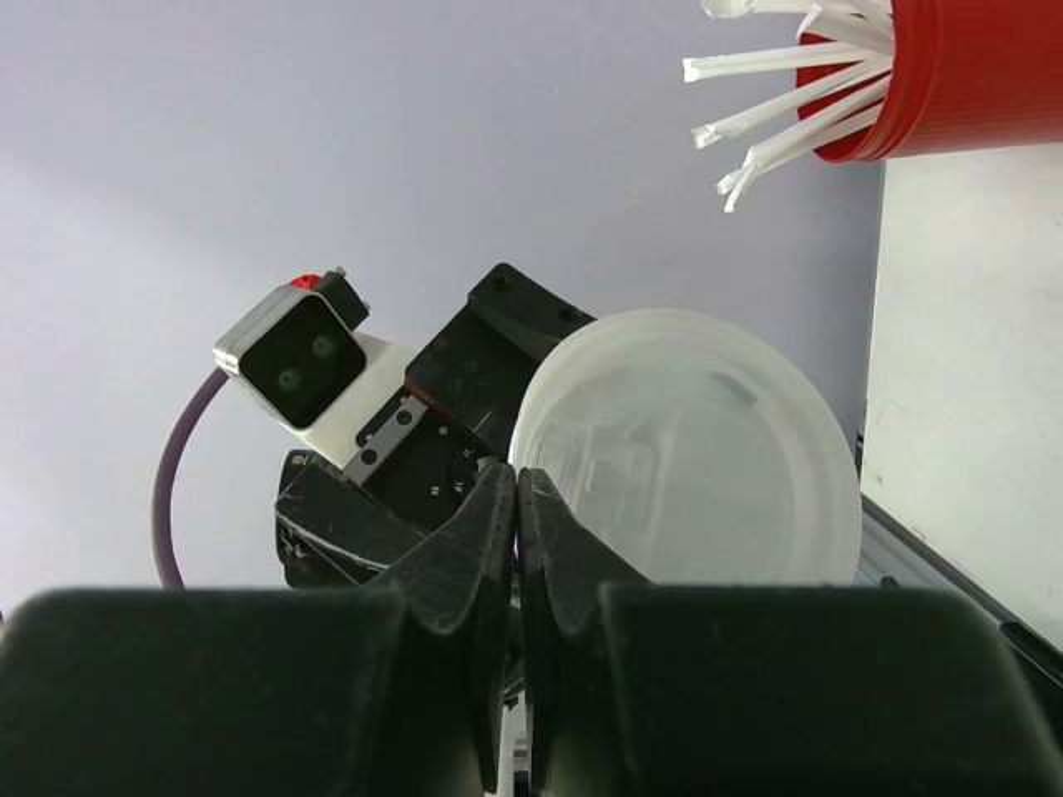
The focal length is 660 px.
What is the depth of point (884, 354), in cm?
60.5
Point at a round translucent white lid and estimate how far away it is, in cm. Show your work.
Position in the image: (681, 435)
Edges: (512, 447), (847, 447)
Apparent size = 847 - 512 = 335 px
Actual size: about 8.2 cm
Distance = focal length * actual size / apparent size = 660 * 8.2 / 335 = 16.2 cm
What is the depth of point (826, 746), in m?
0.028
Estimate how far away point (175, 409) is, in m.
0.623
